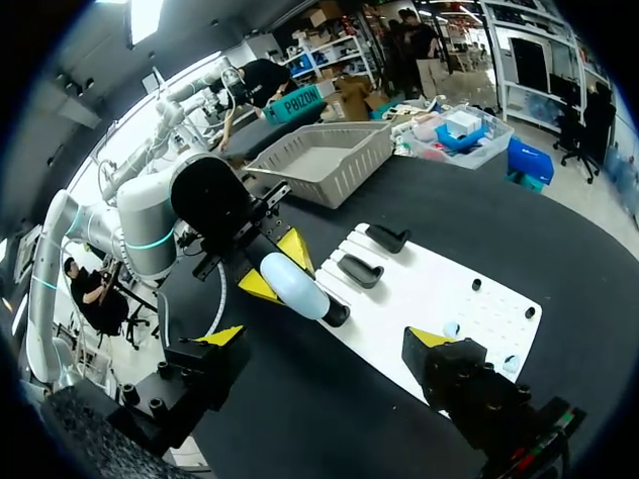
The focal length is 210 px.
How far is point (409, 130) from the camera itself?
84.1 cm

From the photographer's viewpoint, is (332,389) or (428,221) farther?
(428,221)

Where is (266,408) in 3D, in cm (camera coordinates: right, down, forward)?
(-7.1, 21.6, 20.4)

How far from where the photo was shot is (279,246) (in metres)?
0.166

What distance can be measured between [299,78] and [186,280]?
4588 mm

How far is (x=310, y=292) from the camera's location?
5.11 inches

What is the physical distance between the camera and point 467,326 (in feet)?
0.568

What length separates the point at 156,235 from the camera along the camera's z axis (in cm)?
26.4

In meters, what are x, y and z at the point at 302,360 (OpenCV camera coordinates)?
(-0.022, 0.151, 0.236)

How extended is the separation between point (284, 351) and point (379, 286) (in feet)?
0.499

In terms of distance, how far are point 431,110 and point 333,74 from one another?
2938 millimetres

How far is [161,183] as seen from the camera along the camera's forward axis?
0.250 meters

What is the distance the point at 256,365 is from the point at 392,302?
20.5 cm

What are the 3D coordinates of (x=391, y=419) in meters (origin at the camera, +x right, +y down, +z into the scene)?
(0.073, 0.183, 0.150)

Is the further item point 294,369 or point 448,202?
point 448,202

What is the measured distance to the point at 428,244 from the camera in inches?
10.70

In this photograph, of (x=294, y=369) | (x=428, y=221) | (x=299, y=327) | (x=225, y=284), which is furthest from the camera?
(x=225, y=284)

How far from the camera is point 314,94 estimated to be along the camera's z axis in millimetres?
1218

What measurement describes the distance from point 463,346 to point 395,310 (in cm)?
17.3

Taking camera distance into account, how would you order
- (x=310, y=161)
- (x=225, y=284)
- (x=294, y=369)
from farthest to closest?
1. (x=310, y=161)
2. (x=225, y=284)
3. (x=294, y=369)

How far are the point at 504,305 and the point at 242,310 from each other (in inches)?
15.01

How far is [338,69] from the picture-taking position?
2833mm

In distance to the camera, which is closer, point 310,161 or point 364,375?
point 364,375
